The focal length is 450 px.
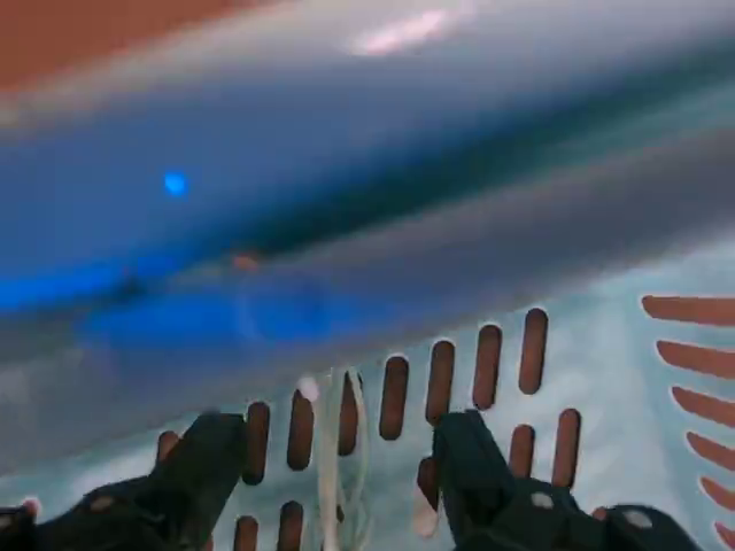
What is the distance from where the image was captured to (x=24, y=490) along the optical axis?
18.3 centimetres

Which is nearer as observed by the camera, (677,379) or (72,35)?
(677,379)

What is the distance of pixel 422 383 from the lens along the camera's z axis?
19.8cm

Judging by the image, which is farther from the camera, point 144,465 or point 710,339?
point 144,465

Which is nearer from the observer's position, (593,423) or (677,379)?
(677,379)

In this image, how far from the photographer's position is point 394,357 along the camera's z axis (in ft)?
0.651

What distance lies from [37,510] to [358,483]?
134 millimetres

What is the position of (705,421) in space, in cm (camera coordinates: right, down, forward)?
(12.4, 5.3, 16.3)

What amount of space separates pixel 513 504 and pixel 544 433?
0.119 metres

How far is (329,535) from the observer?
0.631ft

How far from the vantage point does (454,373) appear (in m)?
0.198

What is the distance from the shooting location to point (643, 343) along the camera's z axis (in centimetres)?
18.3

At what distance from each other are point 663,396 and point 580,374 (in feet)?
0.105

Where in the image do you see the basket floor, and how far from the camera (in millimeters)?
[598, 379], 196 millimeters

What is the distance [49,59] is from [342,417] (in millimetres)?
207

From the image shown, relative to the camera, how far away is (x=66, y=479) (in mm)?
193

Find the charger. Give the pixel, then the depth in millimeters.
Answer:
(331,452), 194 millimeters

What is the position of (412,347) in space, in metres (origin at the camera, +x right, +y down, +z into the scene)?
(0.019, 0.030, 0.198)

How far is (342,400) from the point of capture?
0.198m
